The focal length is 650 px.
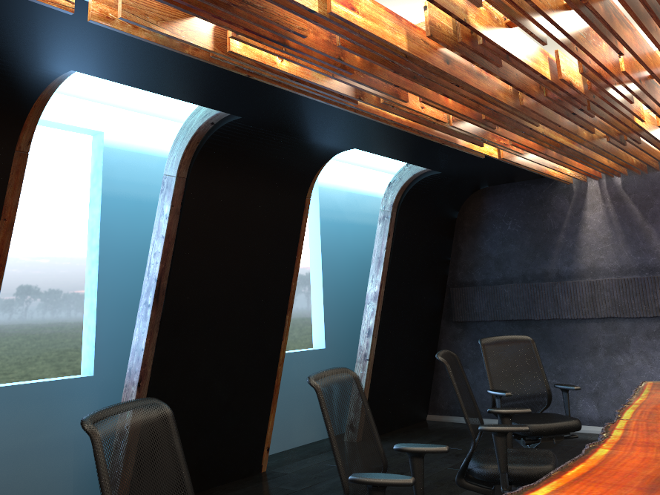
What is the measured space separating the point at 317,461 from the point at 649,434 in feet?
13.7

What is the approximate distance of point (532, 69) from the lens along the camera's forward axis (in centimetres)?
391

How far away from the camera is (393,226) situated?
26.4ft

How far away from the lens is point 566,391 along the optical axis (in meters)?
5.88

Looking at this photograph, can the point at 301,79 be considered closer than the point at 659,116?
Yes

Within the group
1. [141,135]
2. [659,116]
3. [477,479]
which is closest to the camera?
[477,479]

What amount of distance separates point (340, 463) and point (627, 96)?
325 cm

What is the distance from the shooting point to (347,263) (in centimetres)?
914

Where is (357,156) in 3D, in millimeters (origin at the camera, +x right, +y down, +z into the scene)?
(375, -1257, 8927)

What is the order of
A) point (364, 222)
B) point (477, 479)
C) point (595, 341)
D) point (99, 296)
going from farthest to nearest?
point (364, 222), point (595, 341), point (99, 296), point (477, 479)

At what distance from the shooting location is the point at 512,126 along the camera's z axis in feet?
17.2

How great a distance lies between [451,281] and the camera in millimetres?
9267

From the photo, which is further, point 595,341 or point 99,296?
point 595,341

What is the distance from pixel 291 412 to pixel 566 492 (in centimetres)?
557

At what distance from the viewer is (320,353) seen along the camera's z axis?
852cm

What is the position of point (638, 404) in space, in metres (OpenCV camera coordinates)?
(2.08, 1.04, 4.66)

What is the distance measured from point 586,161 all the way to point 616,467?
441 centimetres

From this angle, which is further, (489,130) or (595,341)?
(595,341)

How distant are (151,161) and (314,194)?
274 centimetres

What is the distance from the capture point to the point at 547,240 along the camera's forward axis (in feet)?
27.7

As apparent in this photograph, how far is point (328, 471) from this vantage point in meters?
6.77

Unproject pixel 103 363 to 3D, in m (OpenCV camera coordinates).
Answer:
(-2.04, 1.02, 6.06)

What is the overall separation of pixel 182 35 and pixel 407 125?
92.8 inches
